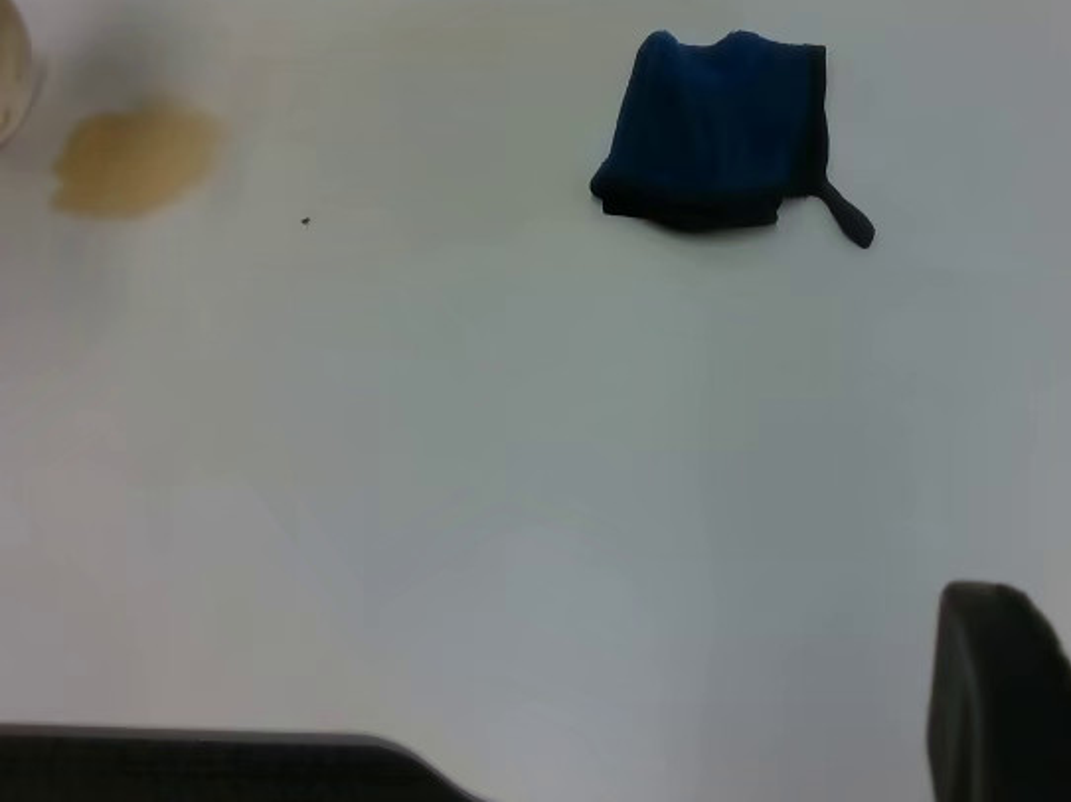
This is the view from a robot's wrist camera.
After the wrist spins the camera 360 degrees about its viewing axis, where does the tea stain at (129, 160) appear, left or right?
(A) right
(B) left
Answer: (B) left
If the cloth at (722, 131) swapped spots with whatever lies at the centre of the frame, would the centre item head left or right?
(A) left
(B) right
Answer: (B) right
